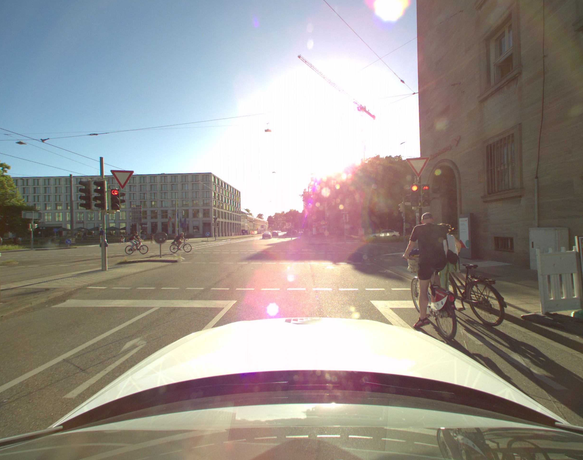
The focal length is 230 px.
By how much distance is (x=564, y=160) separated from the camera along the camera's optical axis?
6.21 metres

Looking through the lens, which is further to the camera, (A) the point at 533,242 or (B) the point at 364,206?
(B) the point at 364,206

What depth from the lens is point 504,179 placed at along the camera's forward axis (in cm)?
848

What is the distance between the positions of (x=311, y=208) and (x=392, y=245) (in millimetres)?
28803

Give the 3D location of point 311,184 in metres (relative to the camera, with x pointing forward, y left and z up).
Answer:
(51.05, -4.44, 9.96)

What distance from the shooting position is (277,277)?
25.9 feet

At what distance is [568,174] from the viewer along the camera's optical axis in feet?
20.2

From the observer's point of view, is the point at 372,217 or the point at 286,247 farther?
the point at 372,217

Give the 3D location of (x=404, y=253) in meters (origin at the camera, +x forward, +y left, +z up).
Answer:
(4.12, -2.05, -0.43)

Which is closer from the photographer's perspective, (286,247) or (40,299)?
(40,299)

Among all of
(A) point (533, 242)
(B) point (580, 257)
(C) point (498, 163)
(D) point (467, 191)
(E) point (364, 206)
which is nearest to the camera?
(B) point (580, 257)

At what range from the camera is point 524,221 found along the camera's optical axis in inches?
294

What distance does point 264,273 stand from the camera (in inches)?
343

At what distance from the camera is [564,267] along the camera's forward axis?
352 centimetres

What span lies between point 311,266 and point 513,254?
7386 millimetres

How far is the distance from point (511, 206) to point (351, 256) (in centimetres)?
774

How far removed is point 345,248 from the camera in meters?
19.3

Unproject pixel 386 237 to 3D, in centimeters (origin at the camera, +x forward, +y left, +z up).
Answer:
(2595, -1081, -82)

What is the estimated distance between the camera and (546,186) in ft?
22.1

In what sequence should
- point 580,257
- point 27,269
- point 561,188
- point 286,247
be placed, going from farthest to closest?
point 286,247 → point 27,269 → point 561,188 → point 580,257

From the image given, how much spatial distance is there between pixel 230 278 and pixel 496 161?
35.2 ft

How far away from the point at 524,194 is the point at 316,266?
770 cm

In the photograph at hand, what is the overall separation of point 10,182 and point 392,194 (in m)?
63.6
